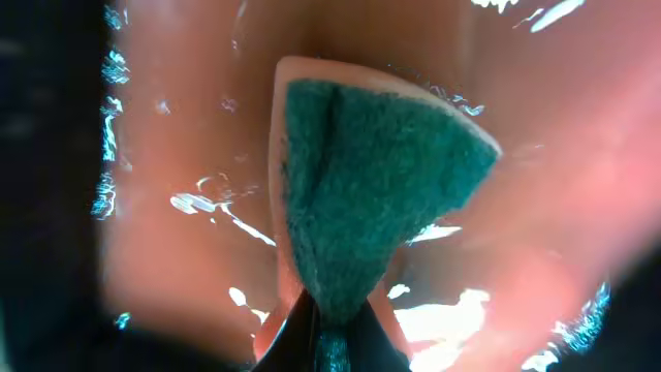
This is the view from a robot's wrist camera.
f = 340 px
### What depth would a depth sensor at the camera report for point (482, 48) in m? Format: JSON
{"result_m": 0.084}

### Please tell me the depth of point (591, 110) as seen from the camera. Measure in m. Format: JSON
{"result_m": 0.088}

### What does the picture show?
A close-up of a gripper holding a two-tone sponge against a shiny, pinkish surface.

### What is the depth value of the green sponge at pixel (360, 196) in m? Format: JSON
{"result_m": 0.081}

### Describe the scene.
A dark gripper at the bottom edge pinches a teal and peach sponge in the middle of the view. Behind it is a glossy, pinkish-brown surface with bright white reflections. The areas at the left and lower right are dark.

### Tell me the distance from the viewpoint to point (249, 34). Measure in m. Format: JSON
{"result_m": 0.089}

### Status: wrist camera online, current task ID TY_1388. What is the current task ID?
TY_1388

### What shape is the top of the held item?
Bent, with a pointed corner

